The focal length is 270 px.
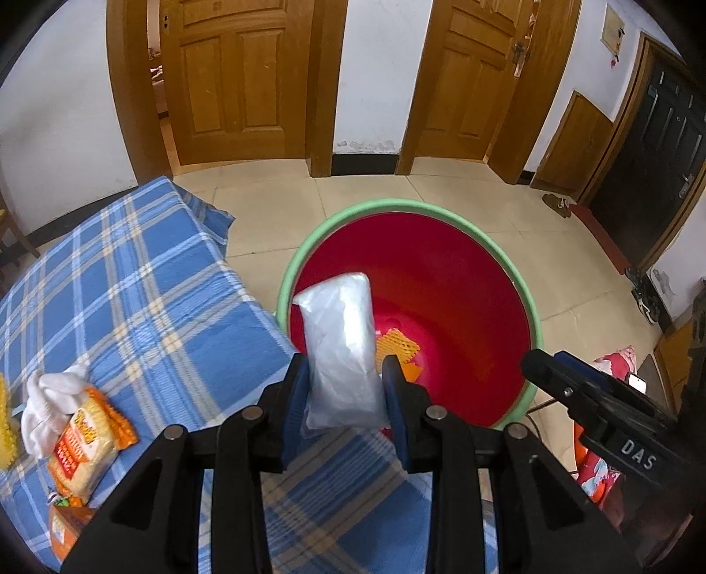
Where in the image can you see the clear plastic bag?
(342,349)

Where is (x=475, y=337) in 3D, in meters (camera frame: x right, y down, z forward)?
(0.160, 0.057, 0.316)

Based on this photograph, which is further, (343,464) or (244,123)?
(244,123)

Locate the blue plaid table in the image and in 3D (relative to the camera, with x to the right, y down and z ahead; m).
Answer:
[132,283], at (-0.185, -0.008, 0.177)

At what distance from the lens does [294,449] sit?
72 millimetres

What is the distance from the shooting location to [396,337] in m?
0.45

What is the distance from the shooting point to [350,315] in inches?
4.41

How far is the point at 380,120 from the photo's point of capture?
107.6 cm

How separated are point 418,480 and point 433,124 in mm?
1745

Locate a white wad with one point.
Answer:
(51, 397)

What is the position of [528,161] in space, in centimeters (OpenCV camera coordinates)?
(123.5, -90.4, 141.7)

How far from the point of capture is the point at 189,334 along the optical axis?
0.523 ft

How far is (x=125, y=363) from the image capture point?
0.14 m

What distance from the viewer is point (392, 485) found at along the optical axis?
0.12 m

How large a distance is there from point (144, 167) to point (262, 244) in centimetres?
75.3

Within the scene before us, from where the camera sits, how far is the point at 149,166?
36.32 inches

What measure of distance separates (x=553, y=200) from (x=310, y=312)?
2113 mm

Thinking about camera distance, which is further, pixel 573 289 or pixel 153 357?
pixel 573 289

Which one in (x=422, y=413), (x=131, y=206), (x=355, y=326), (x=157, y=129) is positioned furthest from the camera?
(x=157, y=129)

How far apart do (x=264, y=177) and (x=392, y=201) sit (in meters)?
1.18

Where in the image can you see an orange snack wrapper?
(86, 446)
